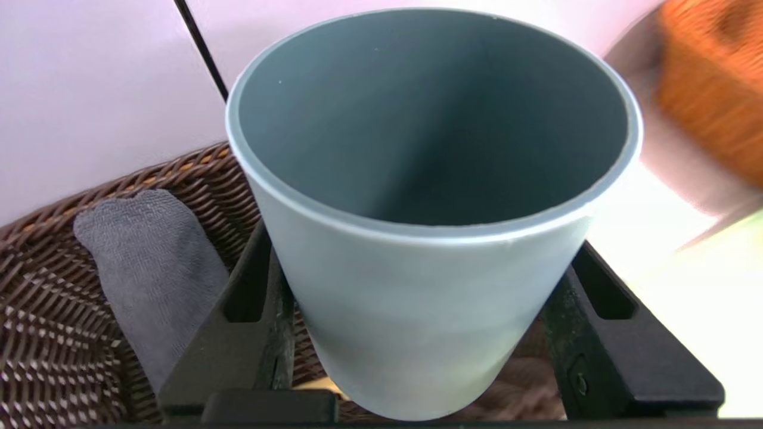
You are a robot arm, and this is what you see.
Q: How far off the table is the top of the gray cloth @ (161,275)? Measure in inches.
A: 4.3
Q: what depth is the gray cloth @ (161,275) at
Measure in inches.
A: 7.2
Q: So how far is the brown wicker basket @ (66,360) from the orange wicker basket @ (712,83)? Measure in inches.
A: 18.7
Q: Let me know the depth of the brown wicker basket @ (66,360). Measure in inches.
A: 8.4
